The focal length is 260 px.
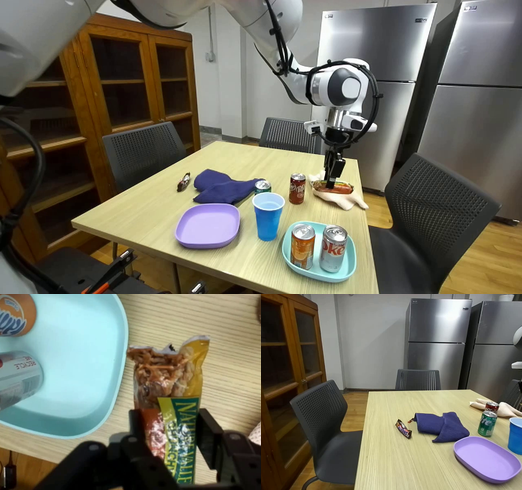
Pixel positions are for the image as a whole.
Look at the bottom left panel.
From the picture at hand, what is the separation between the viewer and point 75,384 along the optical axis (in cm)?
31.8

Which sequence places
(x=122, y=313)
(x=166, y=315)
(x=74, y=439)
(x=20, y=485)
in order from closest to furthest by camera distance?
(x=122, y=313), (x=166, y=315), (x=74, y=439), (x=20, y=485)

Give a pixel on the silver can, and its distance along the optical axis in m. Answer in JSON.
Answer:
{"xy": [10, 379], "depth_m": 0.243}

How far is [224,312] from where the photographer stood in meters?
0.286

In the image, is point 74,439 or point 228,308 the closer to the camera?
point 228,308

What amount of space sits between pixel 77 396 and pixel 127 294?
0.430 feet

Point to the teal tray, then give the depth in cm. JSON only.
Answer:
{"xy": [75, 361], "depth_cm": 31.2}

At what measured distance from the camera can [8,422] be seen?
0.300 meters

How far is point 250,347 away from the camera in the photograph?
29.1 cm

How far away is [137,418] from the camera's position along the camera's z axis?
0.154 metres

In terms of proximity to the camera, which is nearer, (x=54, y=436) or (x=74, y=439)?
(x=54, y=436)

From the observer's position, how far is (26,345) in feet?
1.027

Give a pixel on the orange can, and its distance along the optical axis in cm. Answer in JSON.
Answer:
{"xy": [7, 314], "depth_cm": 24.1}

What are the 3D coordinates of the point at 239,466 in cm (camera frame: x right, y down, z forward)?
(4.1, 2.8, 9.9)

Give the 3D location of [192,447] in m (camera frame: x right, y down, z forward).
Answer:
(0.036, 0.033, 0.156)

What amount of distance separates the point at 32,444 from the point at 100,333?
0.171 metres

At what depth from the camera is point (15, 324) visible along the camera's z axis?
263 millimetres

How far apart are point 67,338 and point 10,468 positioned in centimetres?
108.1

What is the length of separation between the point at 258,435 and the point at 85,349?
214 millimetres

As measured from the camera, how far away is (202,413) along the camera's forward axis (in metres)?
0.161
